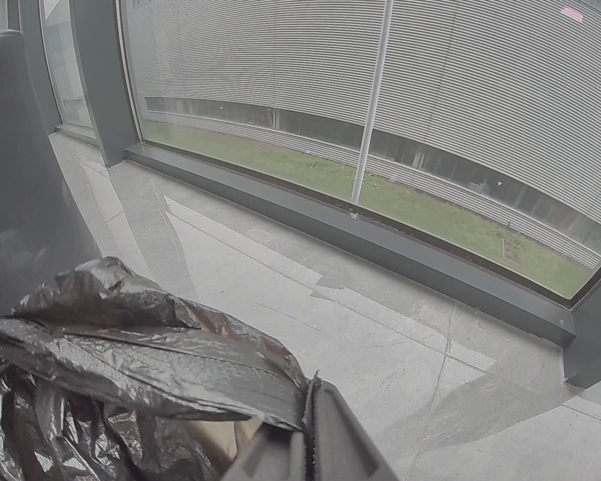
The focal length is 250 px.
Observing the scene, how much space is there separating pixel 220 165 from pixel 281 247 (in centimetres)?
34.3

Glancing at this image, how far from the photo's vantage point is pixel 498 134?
0.307 m

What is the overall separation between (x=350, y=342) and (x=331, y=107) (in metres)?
0.409

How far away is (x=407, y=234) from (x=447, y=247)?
83mm

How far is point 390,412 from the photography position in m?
0.263

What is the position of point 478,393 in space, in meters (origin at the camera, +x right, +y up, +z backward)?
(0.255, -0.217, -0.270)

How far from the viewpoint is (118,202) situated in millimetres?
590

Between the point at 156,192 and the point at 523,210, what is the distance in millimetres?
835

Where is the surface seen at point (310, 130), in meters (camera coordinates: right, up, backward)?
(0.020, 0.224, -0.485)

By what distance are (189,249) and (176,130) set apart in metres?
0.456

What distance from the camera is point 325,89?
42.2 cm

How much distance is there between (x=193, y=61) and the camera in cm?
52.4

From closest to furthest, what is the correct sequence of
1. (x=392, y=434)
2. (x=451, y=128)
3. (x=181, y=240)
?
(x=392, y=434) < (x=451, y=128) < (x=181, y=240)

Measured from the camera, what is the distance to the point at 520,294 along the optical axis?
0.353 meters

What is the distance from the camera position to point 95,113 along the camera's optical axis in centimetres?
64.6

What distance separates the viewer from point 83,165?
0.799 metres

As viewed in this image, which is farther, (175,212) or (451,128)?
(175,212)

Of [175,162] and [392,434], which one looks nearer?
[392,434]

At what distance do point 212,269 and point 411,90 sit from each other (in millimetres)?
454

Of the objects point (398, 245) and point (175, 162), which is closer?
point (398, 245)

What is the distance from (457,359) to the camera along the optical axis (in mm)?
311

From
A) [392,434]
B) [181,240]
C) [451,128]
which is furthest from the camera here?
[181,240]

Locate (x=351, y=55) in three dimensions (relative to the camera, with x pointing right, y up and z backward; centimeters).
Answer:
(8.5, 31.6, -36.5)
